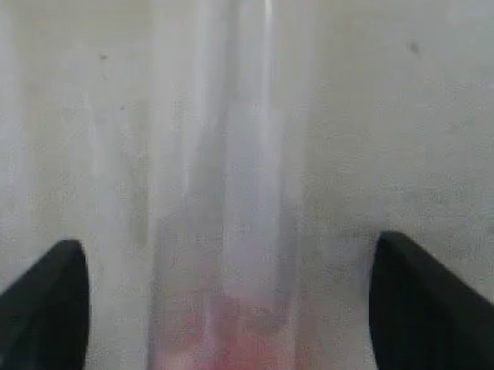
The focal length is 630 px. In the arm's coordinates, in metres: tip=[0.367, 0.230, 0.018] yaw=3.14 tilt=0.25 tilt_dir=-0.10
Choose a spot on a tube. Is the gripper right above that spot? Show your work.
Tube: at (225, 156)
Going straight down, the gripper lands at: (235, 260)
Error right in the image ≈ -0.003 m
Error up in the image ≈ 0.022 m
Image right, in the arm's axes = (cos(yaw), sin(yaw)) = (cos(3.14), sin(3.14)) = (-1.000, 0.002)
Image up, in the arm's axes = (-sin(yaw), cos(yaw)) = (-0.002, -1.000)
Move = error right · image right + error up · image up = -0.003 · (-1.000, 0.002) + 0.022 · (-0.002, -1.000) = (0.003, -0.022) m
Target = tip + move = (0.367, 0.230) + (0.003, -0.022) = (0.370, 0.208) m
Length of the move = √(0.003² + (-0.022)²) = 0.022 m
Lined up (within 0.02 m)? 0.022 ≥ 0.02, so no
